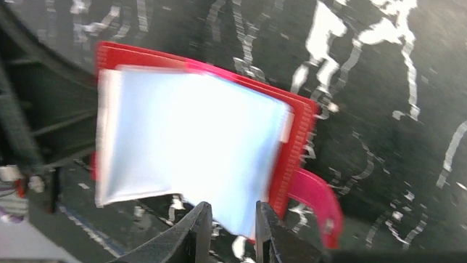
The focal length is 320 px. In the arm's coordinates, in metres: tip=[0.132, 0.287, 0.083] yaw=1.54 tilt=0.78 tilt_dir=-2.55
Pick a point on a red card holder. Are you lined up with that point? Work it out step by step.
Red card holder: at (297, 185)
Going straight down, the gripper lands at: (277, 179)
Gap right in the picture ≈ 0.011 m
Gap up in the picture ≈ -0.004 m
Picture right, in the arm's axes = (cos(yaw), sin(yaw)) = (cos(1.54), sin(1.54)) = (0.031, 1.000)
Picture up, in the arm's axes = (-sin(yaw), cos(yaw)) = (-1.000, 0.031)
Move = gap right × picture right + gap up × picture up = 0.011 × (0.031, 1.000) + (-0.004) × (-1.000, 0.031) = (0.004, 0.011) m
New position = tip + move = (0.132, 0.287) + (0.004, 0.011) = (0.136, 0.298) m
Distance to move = √(0.004² + 0.011²) = 0.012 m
Lined up (within 0.02 m)? 0.012 < 0.02, so yes
